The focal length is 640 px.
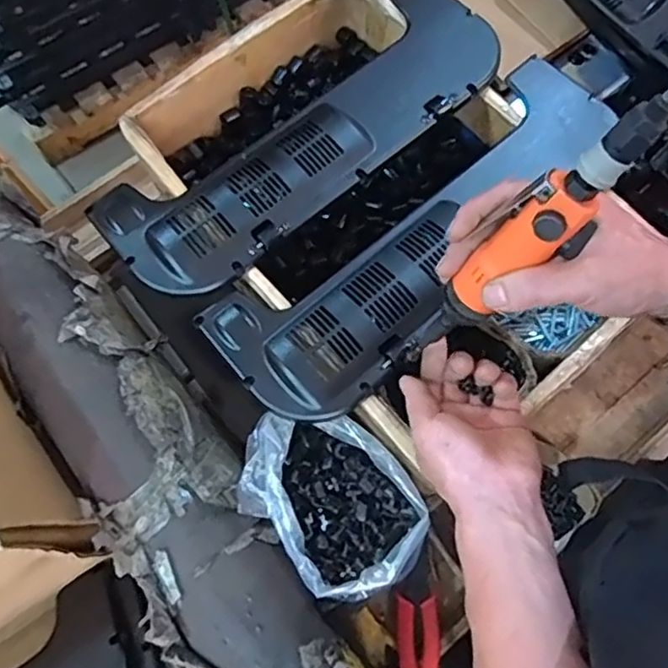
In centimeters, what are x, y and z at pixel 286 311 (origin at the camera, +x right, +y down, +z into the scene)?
(-4.5, -2.3, 61.3)

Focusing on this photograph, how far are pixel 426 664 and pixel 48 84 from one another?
1.591 meters

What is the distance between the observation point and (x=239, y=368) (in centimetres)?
60.4

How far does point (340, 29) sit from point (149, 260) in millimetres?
440

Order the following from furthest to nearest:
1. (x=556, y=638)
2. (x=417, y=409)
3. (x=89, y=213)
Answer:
(x=89, y=213), (x=417, y=409), (x=556, y=638)

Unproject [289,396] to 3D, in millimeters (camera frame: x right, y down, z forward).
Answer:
(-41, 57, 588)

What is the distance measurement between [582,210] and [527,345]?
0.351m

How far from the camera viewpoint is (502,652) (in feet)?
1.367

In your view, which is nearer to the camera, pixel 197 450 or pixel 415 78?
pixel 197 450

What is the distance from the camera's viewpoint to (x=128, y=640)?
619mm

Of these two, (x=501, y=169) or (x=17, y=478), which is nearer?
(x=17, y=478)

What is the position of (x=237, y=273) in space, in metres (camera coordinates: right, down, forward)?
(-0.095, -0.061, 0.628)

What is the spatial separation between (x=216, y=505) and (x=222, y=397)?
290 mm

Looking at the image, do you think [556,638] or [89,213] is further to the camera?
[89,213]

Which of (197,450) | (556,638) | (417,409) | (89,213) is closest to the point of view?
(556,638)

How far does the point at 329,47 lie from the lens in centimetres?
85.3

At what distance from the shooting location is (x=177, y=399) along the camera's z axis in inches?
24.31

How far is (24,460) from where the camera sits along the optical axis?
1.905 ft

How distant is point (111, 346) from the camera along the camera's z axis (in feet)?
1.994

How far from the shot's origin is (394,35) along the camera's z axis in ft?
2.447

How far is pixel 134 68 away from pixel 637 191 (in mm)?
1375

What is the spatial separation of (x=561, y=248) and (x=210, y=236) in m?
0.348

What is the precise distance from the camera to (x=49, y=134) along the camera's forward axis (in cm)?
160.0
